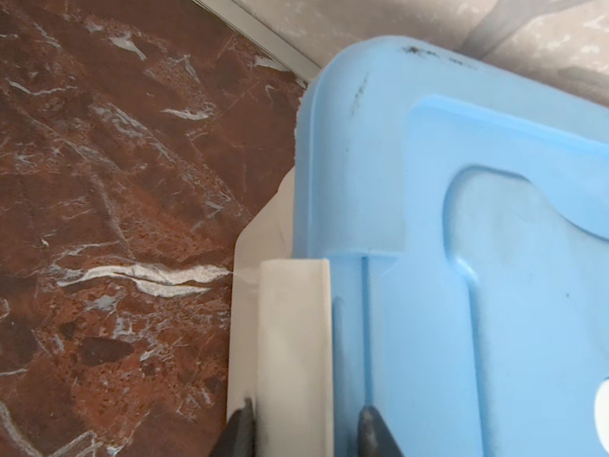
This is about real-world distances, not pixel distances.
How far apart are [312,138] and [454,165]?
5.3 centimetres

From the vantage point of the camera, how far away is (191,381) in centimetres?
24.9

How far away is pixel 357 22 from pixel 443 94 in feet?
0.72

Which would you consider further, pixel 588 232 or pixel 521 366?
pixel 588 232

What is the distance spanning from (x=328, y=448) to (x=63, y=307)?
0.20 metres

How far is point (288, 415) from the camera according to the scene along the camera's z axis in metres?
0.09

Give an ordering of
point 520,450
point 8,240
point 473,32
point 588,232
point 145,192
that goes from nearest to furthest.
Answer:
point 520,450 → point 588,232 → point 8,240 → point 145,192 → point 473,32

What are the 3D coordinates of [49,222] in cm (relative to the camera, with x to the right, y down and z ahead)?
(-15.0, -0.4, 22.9)

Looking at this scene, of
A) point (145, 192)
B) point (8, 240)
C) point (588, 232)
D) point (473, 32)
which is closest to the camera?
point (588, 232)

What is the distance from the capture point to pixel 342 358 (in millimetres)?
97

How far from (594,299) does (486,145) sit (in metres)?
0.07

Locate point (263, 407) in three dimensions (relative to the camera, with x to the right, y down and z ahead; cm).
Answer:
(-0.9, 3.7, 8.8)

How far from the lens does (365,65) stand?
0.12m

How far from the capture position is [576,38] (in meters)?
0.27

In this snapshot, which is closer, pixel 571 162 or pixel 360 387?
pixel 360 387

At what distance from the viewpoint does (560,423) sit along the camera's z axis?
0.433 ft

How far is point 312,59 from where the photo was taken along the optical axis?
0.36 m

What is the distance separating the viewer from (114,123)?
255 mm

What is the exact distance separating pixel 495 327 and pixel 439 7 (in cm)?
24.3

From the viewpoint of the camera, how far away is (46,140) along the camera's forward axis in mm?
235

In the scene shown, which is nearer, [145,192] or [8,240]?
[8,240]

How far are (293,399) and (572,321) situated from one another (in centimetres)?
11.4

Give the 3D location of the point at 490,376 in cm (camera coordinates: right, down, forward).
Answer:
(5.7, 4.2, 12.2)
